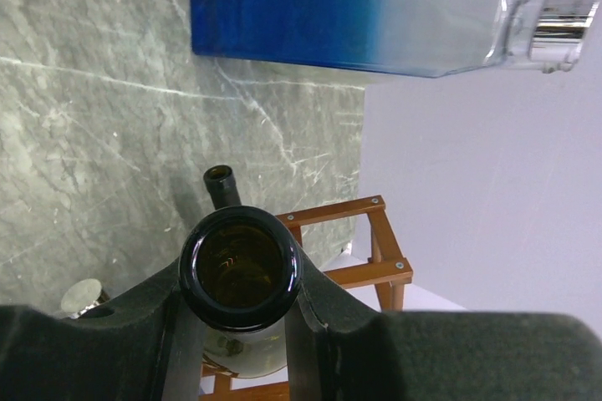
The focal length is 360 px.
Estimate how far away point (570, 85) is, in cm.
45.7
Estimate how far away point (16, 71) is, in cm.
27.1
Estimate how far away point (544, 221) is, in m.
0.537
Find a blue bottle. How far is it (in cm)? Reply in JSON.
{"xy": [420, 38], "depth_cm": 21.8}
